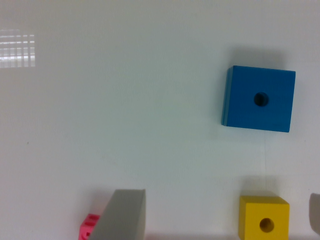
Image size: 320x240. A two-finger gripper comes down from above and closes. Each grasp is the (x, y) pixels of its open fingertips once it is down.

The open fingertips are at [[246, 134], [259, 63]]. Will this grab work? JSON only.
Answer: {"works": true}

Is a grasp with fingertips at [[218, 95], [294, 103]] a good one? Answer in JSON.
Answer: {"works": true}

